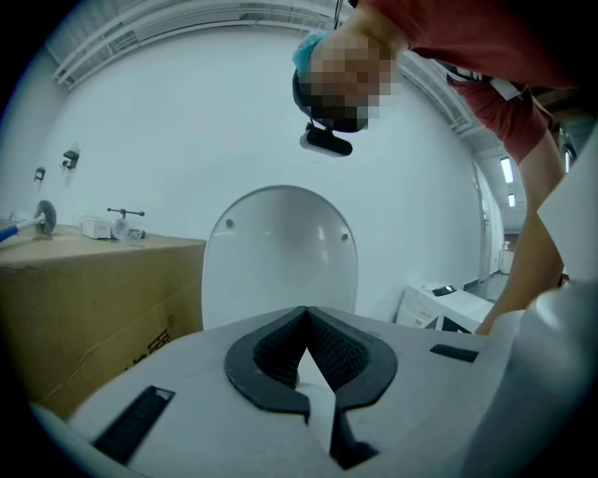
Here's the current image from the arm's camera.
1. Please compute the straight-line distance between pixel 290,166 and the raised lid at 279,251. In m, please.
0.413 meters
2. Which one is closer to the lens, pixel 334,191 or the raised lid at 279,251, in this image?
the raised lid at 279,251
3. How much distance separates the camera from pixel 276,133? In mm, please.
538 millimeters
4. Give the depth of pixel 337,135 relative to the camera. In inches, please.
24.3 inches
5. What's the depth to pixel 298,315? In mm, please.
95 millimeters
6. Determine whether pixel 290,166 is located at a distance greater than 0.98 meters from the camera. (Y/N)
N
